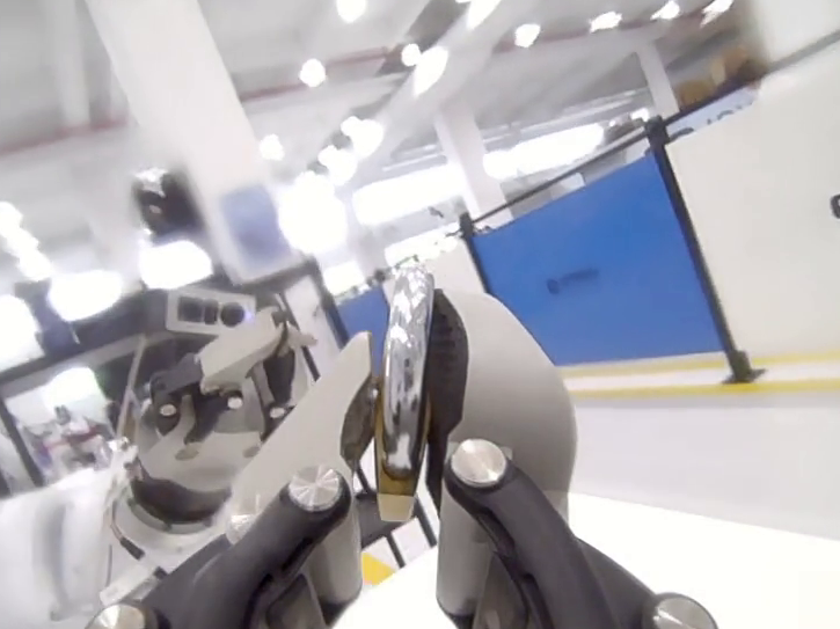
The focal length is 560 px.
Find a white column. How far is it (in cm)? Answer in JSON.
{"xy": [188, 114], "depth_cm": 278.6}
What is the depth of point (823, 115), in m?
1.769
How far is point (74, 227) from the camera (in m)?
5.465
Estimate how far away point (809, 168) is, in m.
1.879
